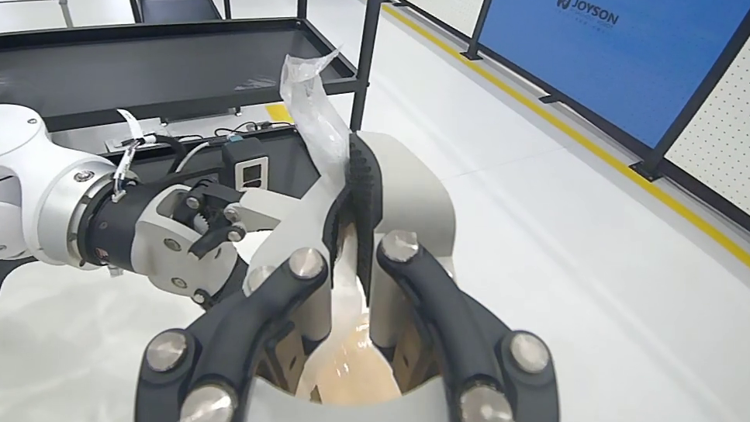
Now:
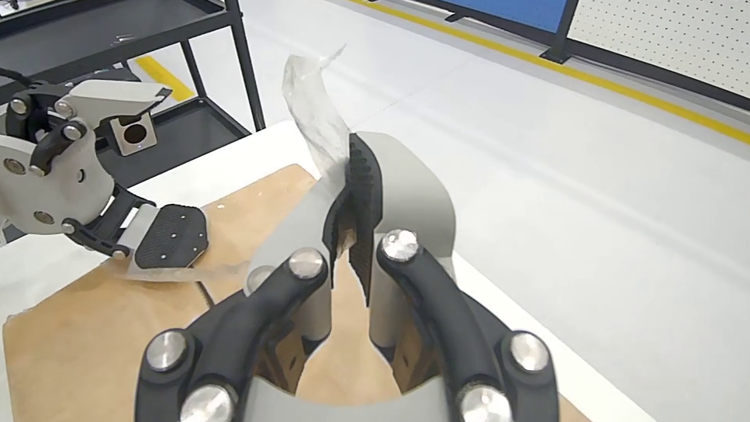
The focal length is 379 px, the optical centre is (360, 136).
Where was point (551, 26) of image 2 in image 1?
[650, 141]
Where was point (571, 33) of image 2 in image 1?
[669, 154]
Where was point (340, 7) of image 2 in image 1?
[437, 57]
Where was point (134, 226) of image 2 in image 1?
hidden
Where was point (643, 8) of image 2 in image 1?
out of view
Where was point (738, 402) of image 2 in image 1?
out of view
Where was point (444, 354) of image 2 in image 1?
on the gripper
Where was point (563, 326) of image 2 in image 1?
out of view
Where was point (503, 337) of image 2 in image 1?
on the gripper
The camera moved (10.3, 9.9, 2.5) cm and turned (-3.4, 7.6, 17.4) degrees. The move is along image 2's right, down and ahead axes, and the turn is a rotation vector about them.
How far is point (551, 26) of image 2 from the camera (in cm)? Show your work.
Match in image 1: (650, 141)
Lens distortion: too large to triangulate
Estimated depth ≈ 201.5 cm
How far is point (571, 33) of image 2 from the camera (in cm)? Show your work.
Match in image 1: (669, 154)
Lens distortion: too large to triangulate
Estimated depth ≈ 197.1 cm
